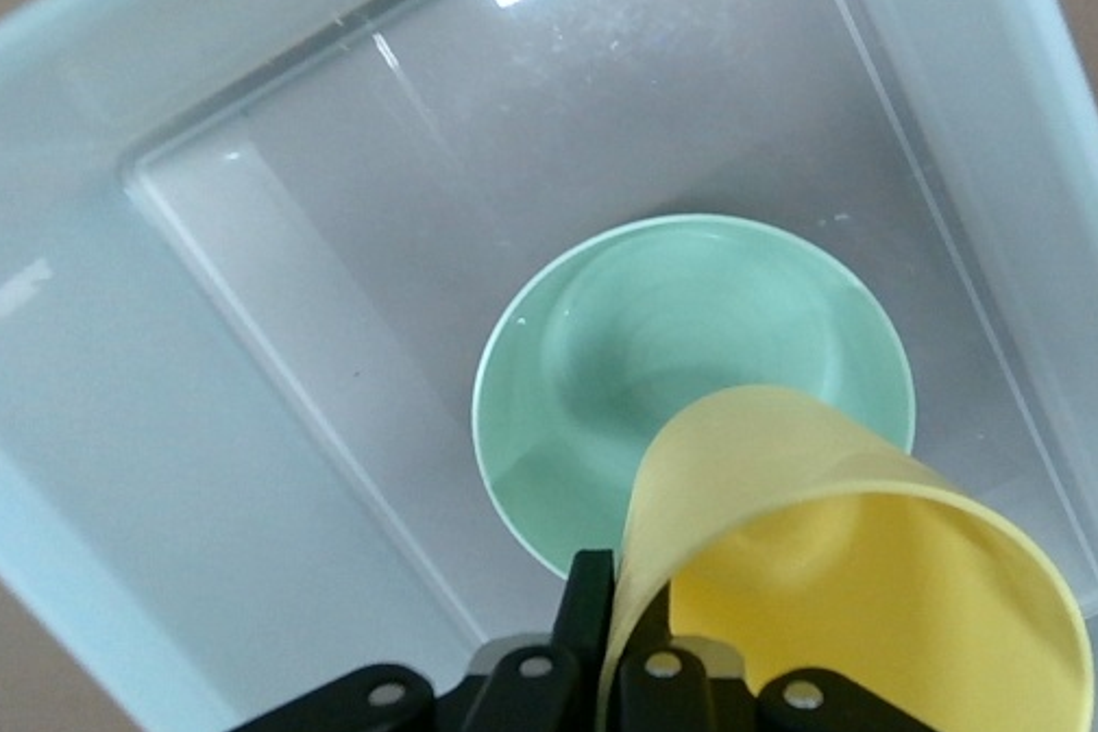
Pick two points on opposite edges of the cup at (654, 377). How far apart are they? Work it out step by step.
True size ≈ 12.0 cm
Endpoints: (475, 443), (871, 298)
Apparent size = √((871 - 475)² + (443 - 298)²) = 422 px
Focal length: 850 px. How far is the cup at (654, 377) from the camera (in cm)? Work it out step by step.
Depth = focal length · true size / apparent size = 850 · 12.0 / 422 = 24.2 cm
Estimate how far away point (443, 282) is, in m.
0.26
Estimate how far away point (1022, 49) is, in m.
0.23
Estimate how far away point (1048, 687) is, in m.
0.15
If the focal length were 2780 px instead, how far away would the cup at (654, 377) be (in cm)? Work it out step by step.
Depth = focal length · true size / apparent size = 2780 · 12.0 / 422 = 79.1 cm
